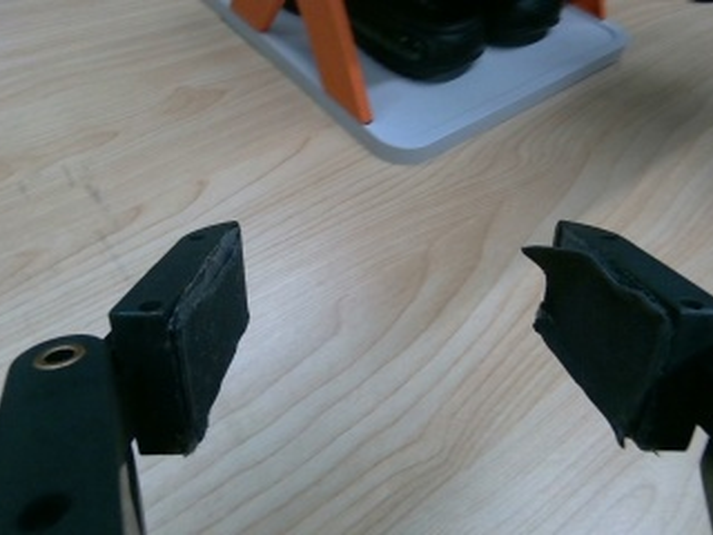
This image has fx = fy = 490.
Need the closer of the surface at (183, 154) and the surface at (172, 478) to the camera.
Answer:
the surface at (172, 478)
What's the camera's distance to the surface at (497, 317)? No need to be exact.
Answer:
approx. 0.22 m
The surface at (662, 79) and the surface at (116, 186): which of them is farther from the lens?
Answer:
the surface at (662, 79)
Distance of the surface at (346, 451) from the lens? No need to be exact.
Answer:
approx. 0.18 m
